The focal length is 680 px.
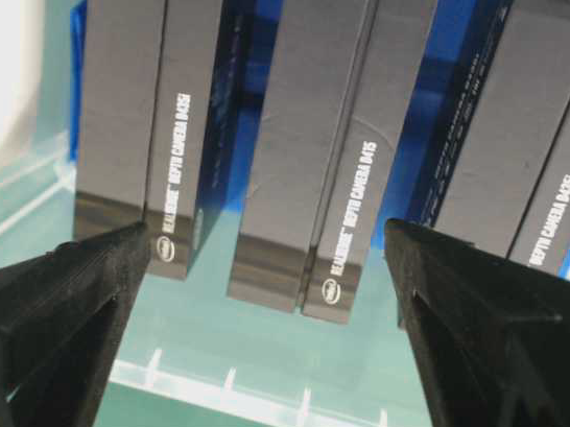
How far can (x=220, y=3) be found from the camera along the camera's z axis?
0.822ft

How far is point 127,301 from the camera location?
0.465 feet

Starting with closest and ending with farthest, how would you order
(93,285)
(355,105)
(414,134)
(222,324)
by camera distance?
(93,285)
(355,105)
(222,324)
(414,134)

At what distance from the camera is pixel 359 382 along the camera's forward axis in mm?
279

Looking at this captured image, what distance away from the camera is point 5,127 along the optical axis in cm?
30.0

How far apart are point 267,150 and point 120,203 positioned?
2.66 inches

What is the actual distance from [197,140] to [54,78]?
10.4cm

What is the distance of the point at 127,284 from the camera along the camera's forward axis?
14.1cm

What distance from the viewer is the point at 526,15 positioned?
236mm

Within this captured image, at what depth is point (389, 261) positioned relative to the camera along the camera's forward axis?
14.5cm

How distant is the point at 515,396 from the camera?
0.086 metres

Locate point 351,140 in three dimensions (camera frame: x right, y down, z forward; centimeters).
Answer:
(2.5, -2.8, 26.1)

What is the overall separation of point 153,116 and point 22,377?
0.610 feet

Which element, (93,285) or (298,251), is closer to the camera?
(93,285)

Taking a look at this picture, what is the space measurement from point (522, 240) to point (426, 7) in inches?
3.81

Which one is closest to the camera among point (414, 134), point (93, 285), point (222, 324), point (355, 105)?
point (93, 285)

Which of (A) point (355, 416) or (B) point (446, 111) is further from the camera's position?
(B) point (446, 111)

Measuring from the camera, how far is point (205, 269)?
347mm

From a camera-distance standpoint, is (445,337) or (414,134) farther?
(414,134)

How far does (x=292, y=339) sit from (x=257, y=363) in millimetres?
27

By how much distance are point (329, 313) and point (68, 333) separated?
19.0cm

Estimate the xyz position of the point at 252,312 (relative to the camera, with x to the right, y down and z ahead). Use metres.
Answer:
(-0.015, 0.046, 0.314)

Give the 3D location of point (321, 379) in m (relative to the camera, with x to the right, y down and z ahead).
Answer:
(0.015, 0.067, 0.276)
